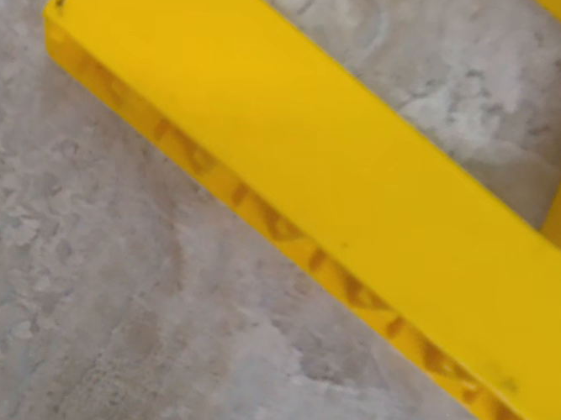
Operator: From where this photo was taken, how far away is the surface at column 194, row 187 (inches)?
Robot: 3.7in.
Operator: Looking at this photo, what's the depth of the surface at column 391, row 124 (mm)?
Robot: 93mm.
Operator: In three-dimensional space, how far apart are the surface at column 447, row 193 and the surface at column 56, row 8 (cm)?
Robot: 6.0cm.
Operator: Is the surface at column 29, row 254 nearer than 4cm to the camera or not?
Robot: No.
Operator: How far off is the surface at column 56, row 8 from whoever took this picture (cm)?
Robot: 7.7cm.
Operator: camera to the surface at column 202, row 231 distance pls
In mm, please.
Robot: 93mm.
